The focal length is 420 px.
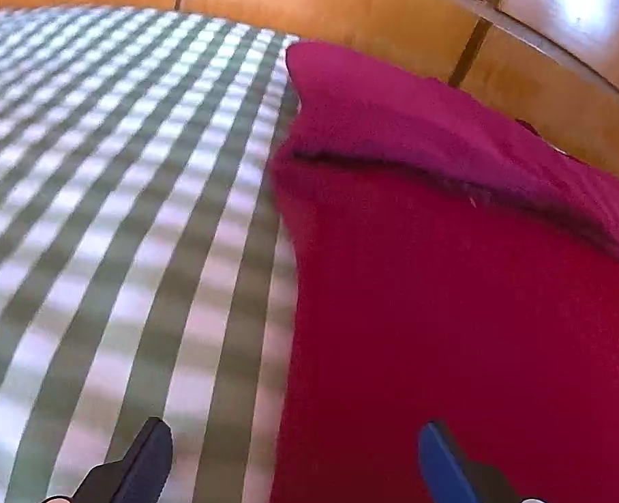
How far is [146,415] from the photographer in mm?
121

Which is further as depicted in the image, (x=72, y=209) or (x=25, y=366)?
(x=72, y=209)

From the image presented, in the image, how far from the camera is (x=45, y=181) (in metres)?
0.191

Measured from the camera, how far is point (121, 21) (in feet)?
1.269

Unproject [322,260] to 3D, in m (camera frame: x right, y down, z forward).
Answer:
(0.006, 0.004, 0.194)

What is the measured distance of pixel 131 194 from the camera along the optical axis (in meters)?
0.199

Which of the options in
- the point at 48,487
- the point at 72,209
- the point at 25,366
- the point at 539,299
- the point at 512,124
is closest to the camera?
the point at 48,487

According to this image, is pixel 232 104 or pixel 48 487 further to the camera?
pixel 232 104

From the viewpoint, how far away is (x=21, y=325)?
0.128m

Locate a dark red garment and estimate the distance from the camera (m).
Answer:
(467, 355), 0.178 m

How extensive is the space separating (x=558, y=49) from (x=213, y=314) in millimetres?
616

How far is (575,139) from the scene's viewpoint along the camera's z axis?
1.889 feet

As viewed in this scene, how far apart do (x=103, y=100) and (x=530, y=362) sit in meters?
0.317

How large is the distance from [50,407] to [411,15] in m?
0.578

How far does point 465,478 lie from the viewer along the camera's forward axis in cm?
7.8

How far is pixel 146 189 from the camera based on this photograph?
0.204 m

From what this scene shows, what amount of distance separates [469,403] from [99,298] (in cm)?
15.6

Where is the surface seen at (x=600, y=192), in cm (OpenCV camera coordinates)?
(29.9, -7.3, 35.8)
